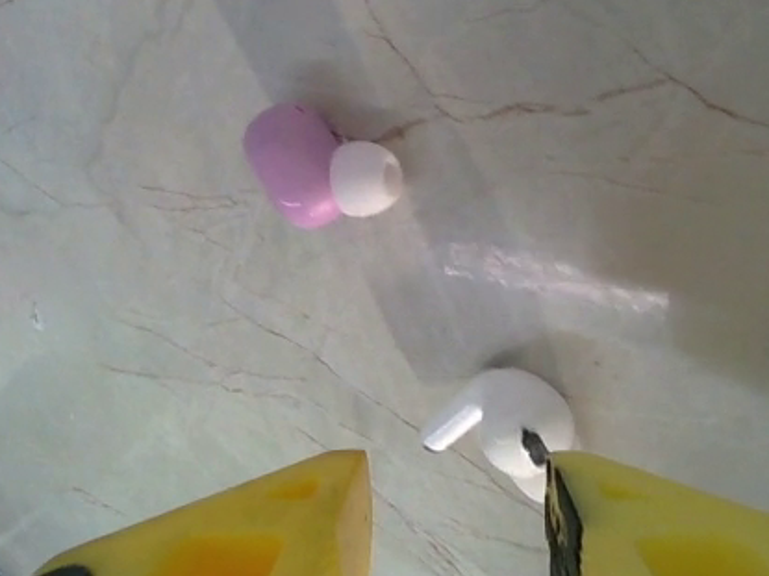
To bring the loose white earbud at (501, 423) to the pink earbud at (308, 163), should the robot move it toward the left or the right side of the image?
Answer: left
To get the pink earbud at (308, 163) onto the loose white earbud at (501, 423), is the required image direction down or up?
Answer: down
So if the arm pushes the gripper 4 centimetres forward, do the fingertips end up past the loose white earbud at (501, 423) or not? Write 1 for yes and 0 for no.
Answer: 1
